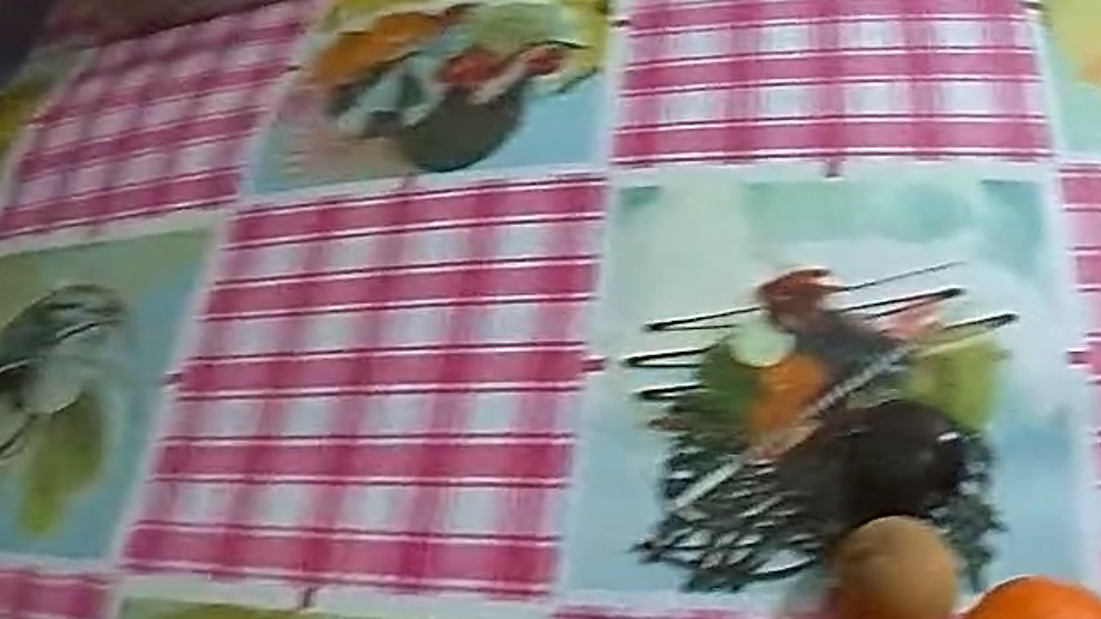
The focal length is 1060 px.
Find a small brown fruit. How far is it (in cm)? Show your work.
Location: (896, 576)
Edge pixels: (834, 579), (961, 579)
Span in the image = 961 − 834 = 127 px
True span ≈ 2.5 cm
Distance = focal length × true span / span in the image = 1060 × 2.5 / 127 = 20.9 cm
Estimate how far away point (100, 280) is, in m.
0.324
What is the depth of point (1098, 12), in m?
0.278
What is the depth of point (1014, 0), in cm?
28.6
